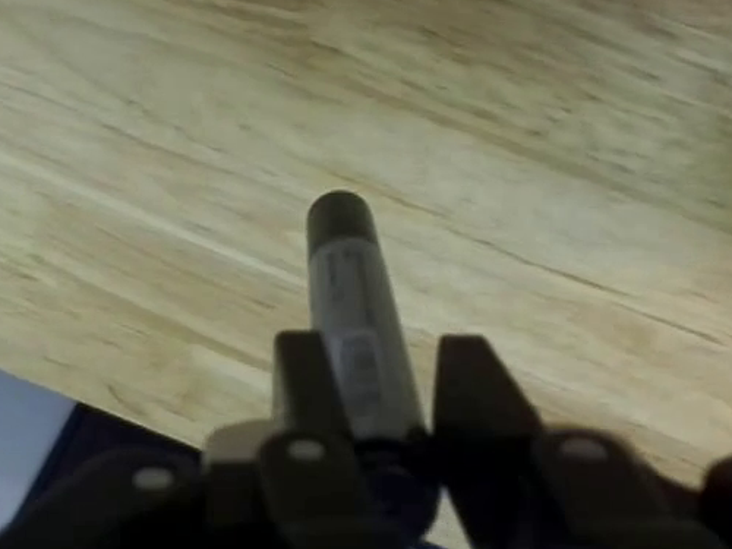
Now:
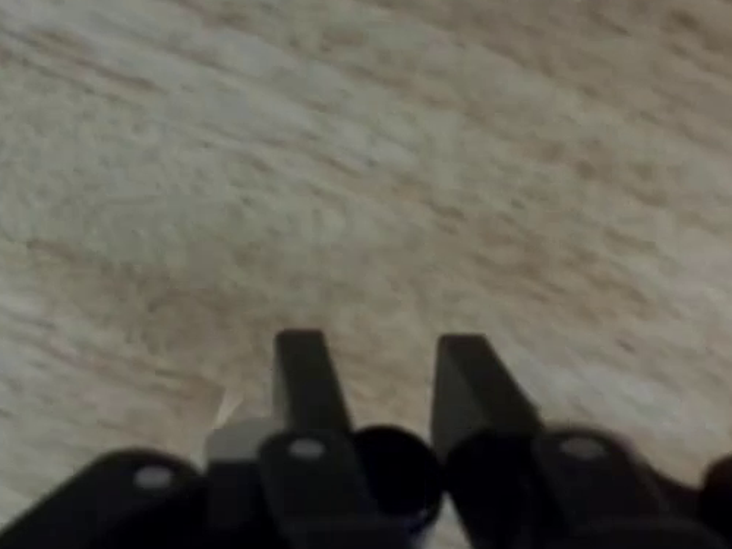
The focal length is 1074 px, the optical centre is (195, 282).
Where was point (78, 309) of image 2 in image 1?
out of view
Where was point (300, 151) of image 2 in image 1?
out of view
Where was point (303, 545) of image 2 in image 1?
on the gripper
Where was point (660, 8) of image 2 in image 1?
out of view
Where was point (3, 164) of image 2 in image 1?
out of view
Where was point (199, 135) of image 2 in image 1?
out of view
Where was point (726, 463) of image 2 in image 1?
on the gripper
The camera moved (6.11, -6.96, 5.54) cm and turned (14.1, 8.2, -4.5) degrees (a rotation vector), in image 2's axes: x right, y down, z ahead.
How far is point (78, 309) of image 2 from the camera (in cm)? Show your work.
In image 1: out of view, so can't triangulate
Depth ~ 23.8 cm
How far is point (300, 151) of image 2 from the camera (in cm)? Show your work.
In image 1: out of view, so can't triangulate
Depth ~ 20.8 cm
